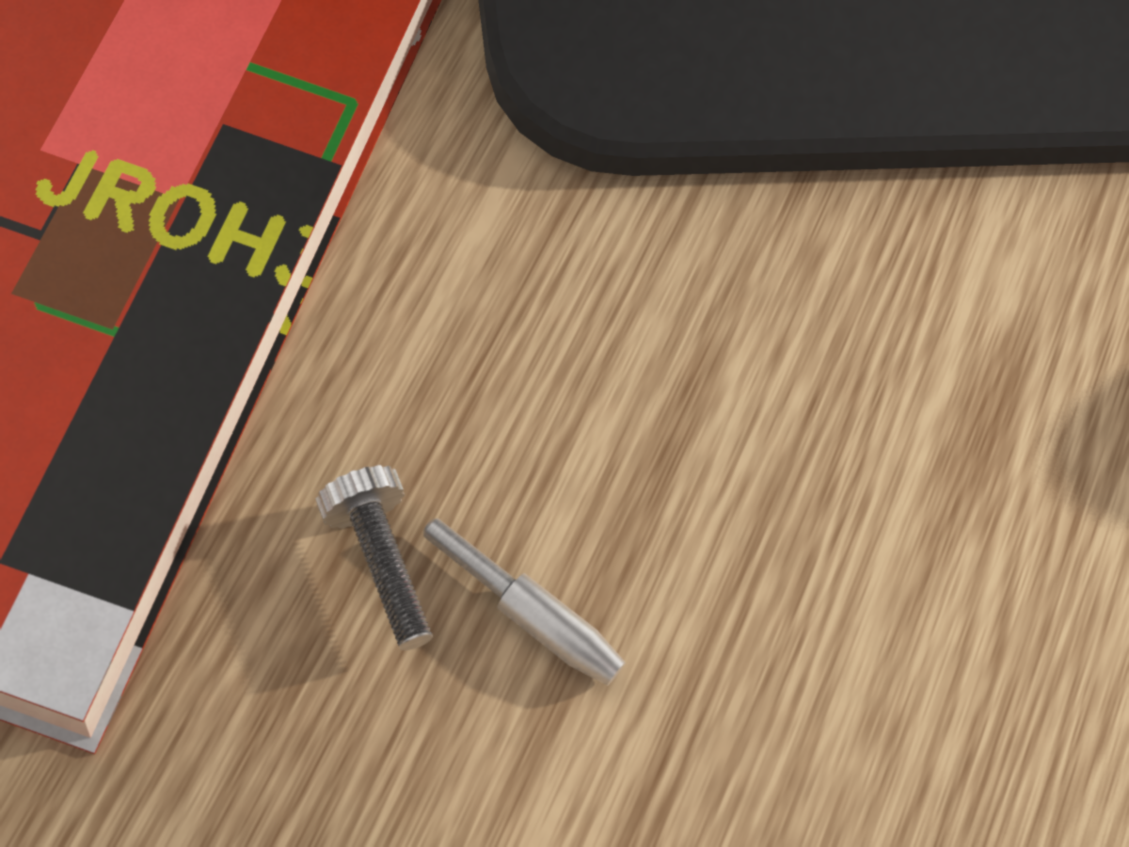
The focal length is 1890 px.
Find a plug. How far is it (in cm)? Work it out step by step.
Position in the image: (532, 608)
Edges: (427, 525), (616, 674)
Size in the image = √((616 − 427)² + (674 − 525)²) = 241 px
Actual size ≈ 4.0 cm
Depth = focal length × actual size / size in the image = 1890 × 4.0 / 241 = 31.4 cm
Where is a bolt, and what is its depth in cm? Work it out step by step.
Position in the image: (382, 555)
Edges: (350, 471), (416, 646)
Size in the image = √((416 − 350)² + (646 − 471)²) = 187 px
Actual size ≈ 3.1 cm
Depth = focal length × actual size / size in the image = 1890 × 3.1 / 187 = 31.3 cm
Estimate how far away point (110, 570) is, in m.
0.293
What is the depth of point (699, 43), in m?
0.363
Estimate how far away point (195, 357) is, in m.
0.311
